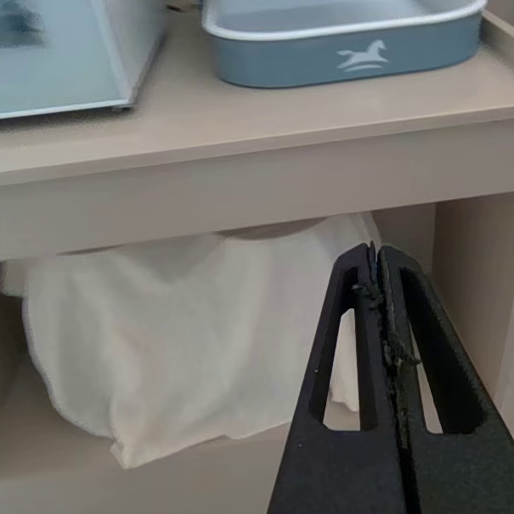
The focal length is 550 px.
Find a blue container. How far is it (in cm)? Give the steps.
Pixel: (303, 36)
Edge pixels: (213, 36), (479, 36)
Size in pixels = 479 - 213 = 266 px
Real size ~ 31.1 cm
Distance from the camera = focal length * real size / size in pixels = 550 * 31.1 / 266 = 64.3 cm
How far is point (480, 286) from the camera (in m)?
0.854
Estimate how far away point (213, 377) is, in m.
0.824
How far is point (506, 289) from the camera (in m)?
0.753
